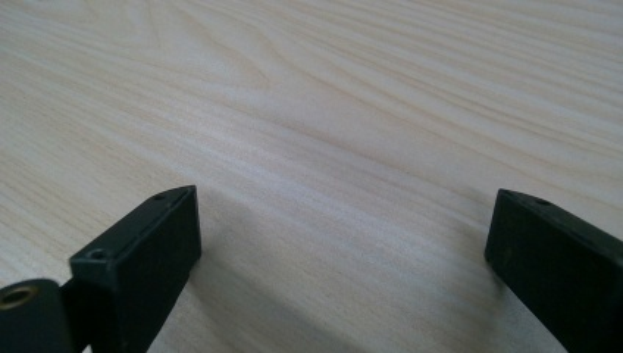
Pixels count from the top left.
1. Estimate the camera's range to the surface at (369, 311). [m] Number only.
0.091
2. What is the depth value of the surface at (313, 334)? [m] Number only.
0.088
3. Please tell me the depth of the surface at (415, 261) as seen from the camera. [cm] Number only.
9.7
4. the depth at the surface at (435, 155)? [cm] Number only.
11.5
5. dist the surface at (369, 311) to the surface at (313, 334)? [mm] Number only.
17
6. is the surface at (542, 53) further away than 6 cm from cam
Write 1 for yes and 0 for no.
1
